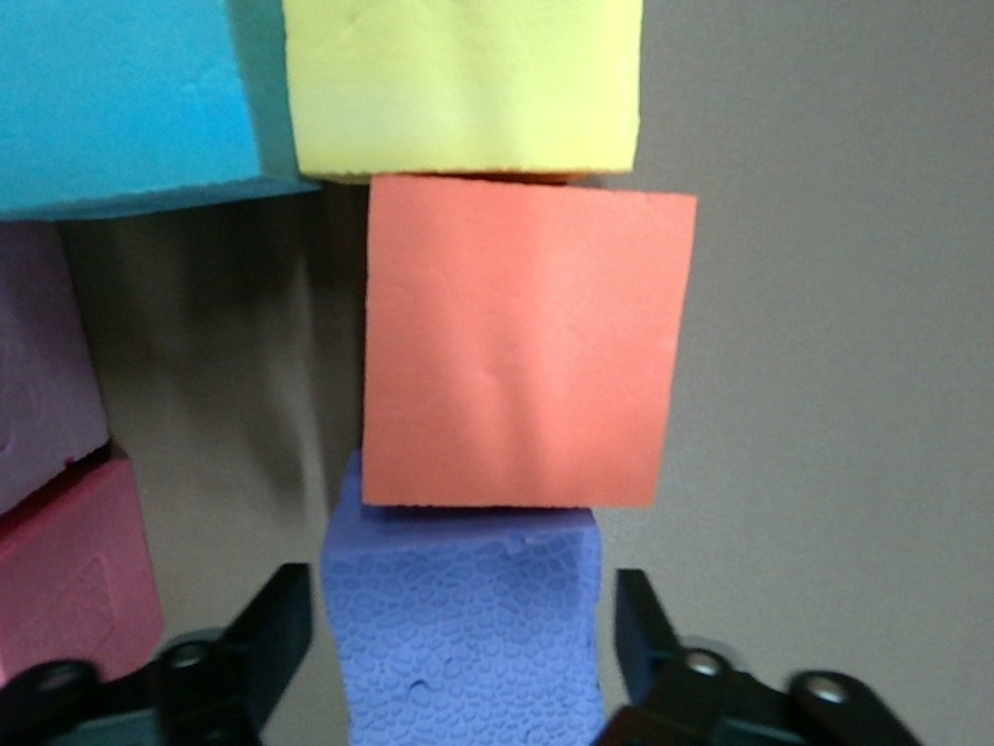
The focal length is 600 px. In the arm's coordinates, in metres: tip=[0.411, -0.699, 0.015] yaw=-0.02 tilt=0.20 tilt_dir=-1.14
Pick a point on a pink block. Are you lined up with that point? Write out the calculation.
Pink block: at (70, 568)
Where the gripper would land: (464, 607)
Gap right in the image ≈ -0.093 m
Gap up in the image ≈ 0.026 m
Image right, in the arm's axes = (cos(yaw), sin(yaw)) = (cos(-0.02), sin(-0.02)) = (1.000, -0.020)
Image up, in the arm's axes = (-sin(yaw), cos(yaw)) = (0.020, 1.000)
Move = gap right × image right + gap up × image up = -0.093 × (1.000, -0.020) + 0.026 × (0.020, 1.000) = (-0.092, 0.028) m
Goal = tip + move = (0.411, -0.699) + (-0.092, 0.028) = (0.319, -0.671) m
Distance to move = √((-0.092)² + 0.028²) = 0.096 m
Lined up (within 0.02 m)? 0.096 ≥ 0.02, so no
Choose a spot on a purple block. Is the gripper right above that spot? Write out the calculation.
Purple block: at (463, 630)
Where the gripper would land: (464, 607)
Gap right in the image ≈ 0.000 m
Gap up in the image ≈ 0.020 m (measured in the arm's xy plane; from this camera angle, the point appears below the landing spot)
Image right, in the arm's axes = (cos(yaw), sin(yaw)) = (cos(-0.02), sin(-0.02)) = (1.000, -0.020)
Image up, in the arm's axes = (-sin(yaw), cos(yaw)) = (0.020, 1.000)
Move = gap right × image right + gap up × image up = 0.000 × (1.000, -0.020) + 0.020 × (0.020, 1.000) = (0.000, 0.020) m
Goal = tip + move = (0.411, -0.699) + (0.000, 0.020) = (0.411, -0.679) m
Distance to move = √(0.000² + 0.020²) = 0.02000 m
Lined up (within 0.02 m)? 0.02000 ≥ 0.02, so no
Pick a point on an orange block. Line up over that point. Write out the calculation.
Orange block: at (530, 344)
Where the gripper would land: (464, 607)
Gap right in the image ≈ 0.013 m
Gap up in the image ≈ 0.081 m
Image right, in the arm's axes = (cos(yaw), sin(yaw)) = (cos(-0.02), sin(-0.02)) = (1.000, -0.020)
Image up, in the arm's axes = (-sin(yaw), cos(yaw)) = (0.020, 1.000)
Move = gap right × image right + gap up × image up = 0.013 × (1.000, -0.020) + 0.081 × (0.020, 1.000) = (0.015, 0.081) m
Goal = tip + move = (0.411, -0.699) + (0.015, 0.081) = (0.426, -0.618) m
Distance to move = √(0.015² + 0.081²) = 0.082 m
Lined up before moving (within 0.02 m)? 0.082 ≥ 0.02, so no
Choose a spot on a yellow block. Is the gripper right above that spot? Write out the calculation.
Yellow block: at (466, 86)
Where the gripper would land: (464, 607)
Gap right in the image ≈ 0.005 m
Gap up in the image ≈ 0.124 m
Image right, in the arm's axes = (cos(yaw), sin(yaw)) = (cos(-0.02), sin(-0.02)) = (1.000, -0.020)
Image up, in the arm's axes = (-sin(yaw), cos(yaw)) = (0.020, 1.000)
Move = gap right × image right + gap up × image up = 0.005 × (1.000, -0.020) + 0.124 × (0.020, 1.000) = (0.007, 0.124) m
Goal = tip + move = (0.411, -0.699) + (0.007, 0.124) = (0.418, -0.575) m
Distance to move = √(0.007² + 0.124²) = 0.124 m
Lined up (within 0.02 m)? 0.124 ≥ 0.02, so no
